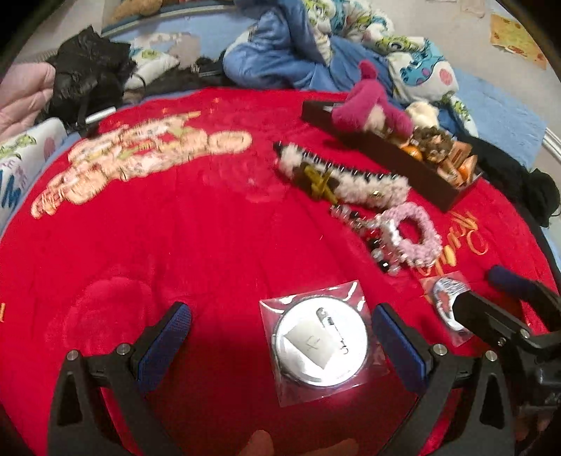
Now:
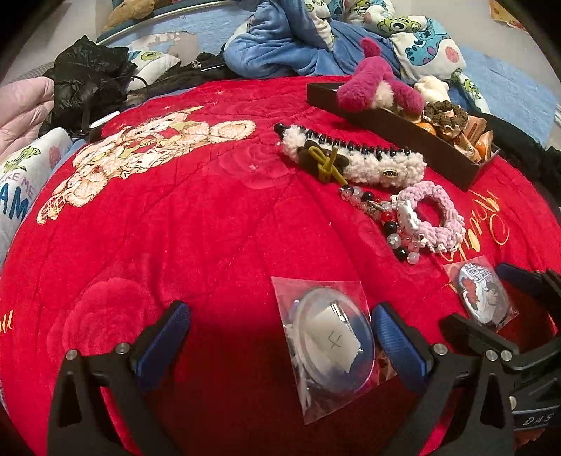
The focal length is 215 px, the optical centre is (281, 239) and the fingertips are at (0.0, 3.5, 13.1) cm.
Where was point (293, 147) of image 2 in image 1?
[290, 165]
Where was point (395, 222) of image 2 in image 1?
[378, 239]
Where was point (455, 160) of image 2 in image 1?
[437, 184]
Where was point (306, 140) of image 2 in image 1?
[303, 160]
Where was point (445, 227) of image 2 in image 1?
[423, 245]
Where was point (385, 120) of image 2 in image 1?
[374, 143]
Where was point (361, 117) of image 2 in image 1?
[352, 138]
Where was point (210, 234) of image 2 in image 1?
[211, 241]
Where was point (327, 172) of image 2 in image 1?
[319, 191]
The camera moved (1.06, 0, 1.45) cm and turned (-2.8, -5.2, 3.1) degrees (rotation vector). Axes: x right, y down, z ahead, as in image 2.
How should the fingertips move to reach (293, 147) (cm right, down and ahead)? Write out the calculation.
Match in image 1: (290, 165)
Lens distortion: too large to triangulate
Depth by eye ≈ 16.5 cm
Right of the camera ≈ 1.0 cm
Down from the camera ≈ -7.6 cm
Offset = (right, down, depth) - fingertips = (1.0, -7.6, 16.5) - (0.0, 3.5, 13.1) = (1.0, -11.1, 3.4) cm
Between the fingers? no
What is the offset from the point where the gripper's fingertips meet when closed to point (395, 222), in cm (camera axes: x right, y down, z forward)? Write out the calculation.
Match in image 1: (378, 239)
Lens distortion: too large to triangulate
Depth by eye ≈ 13.6 cm
Right of the camera ≈ 8.1 cm
Down from the camera ≈ -1.2 cm
Offset = (right, down, depth) - fingertips = (8.1, -1.2, 13.6) - (0.0, 3.5, 13.1) = (8.1, -4.7, 0.5) cm
Between the fingers? no
